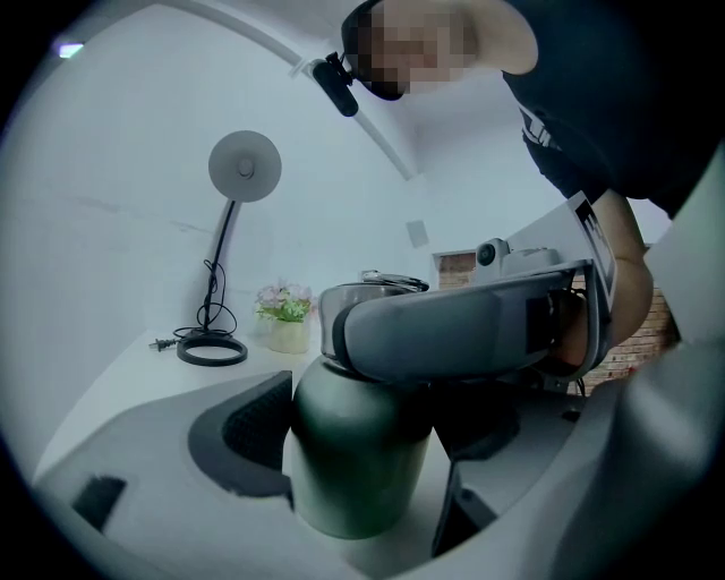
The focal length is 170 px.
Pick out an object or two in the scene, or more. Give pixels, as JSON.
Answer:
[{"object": "bottle", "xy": [340, 500]}]

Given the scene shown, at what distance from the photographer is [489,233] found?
109.7 centimetres

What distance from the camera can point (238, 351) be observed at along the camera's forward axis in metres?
0.318

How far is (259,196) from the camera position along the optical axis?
30.1 cm

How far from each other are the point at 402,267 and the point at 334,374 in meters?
1.250

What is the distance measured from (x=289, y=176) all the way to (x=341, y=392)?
2.434 ft

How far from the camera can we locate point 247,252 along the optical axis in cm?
46.5

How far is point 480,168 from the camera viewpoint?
3.690 ft

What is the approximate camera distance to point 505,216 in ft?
3.367

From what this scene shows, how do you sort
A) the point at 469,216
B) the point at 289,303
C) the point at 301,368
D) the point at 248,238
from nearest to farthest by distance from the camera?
the point at 301,368, the point at 289,303, the point at 248,238, the point at 469,216

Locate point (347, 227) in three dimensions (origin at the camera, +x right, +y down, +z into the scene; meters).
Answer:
(-0.075, -0.310, 0.811)

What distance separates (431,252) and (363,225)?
2.369ft

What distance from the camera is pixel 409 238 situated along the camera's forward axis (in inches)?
54.30

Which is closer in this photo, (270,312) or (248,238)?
(270,312)

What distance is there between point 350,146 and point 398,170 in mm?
619

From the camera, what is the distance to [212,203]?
36.8cm

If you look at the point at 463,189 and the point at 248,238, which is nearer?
the point at 248,238

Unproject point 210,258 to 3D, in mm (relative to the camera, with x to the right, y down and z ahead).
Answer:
(-422, -86, 378)
